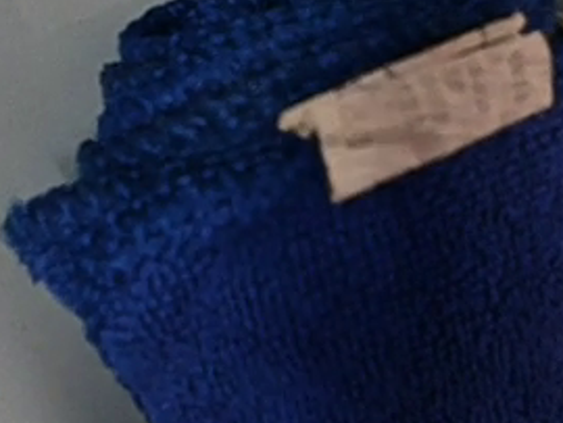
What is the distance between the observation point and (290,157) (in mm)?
62

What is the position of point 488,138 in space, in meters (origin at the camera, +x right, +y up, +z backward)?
(0.020, 0.007, -0.065)

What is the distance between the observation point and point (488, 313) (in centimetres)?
6.9

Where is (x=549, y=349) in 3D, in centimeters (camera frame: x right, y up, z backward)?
(2.9, -1.5, -7.3)

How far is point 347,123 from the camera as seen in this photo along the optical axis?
0.061 m

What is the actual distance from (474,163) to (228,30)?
27 millimetres

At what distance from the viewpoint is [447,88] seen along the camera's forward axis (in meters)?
0.062

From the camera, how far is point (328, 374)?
0.067 m

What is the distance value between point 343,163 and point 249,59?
1.4cm

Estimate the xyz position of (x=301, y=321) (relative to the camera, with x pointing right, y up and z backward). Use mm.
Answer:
(2, -10, -65)

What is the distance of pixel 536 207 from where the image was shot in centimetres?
6.9

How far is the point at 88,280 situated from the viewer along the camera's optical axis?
2.61 inches

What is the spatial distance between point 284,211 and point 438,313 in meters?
0.019

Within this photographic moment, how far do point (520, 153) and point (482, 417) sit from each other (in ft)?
0.094

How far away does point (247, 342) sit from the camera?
0.066 m

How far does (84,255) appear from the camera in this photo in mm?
66
